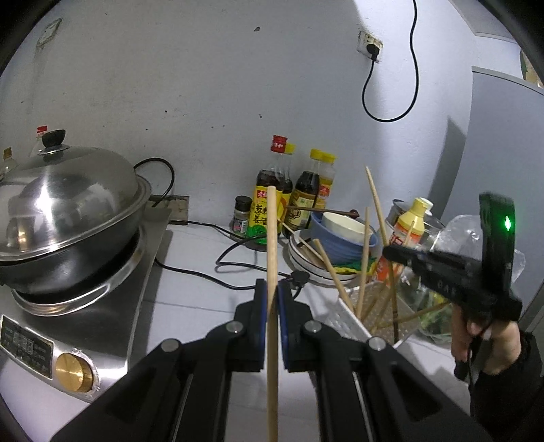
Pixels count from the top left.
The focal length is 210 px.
The range from the camera to the pale bamboo chopstick @ (272, 221) is 151 mm.
The camera is separated from the white slotted holder @ (340, 316) by 223 mm.
The camera depth at the induction cooker @ (112, 306) is 180 mm.
Along the camera's viewing axis, pixel (128, 227) is 214 mm out.
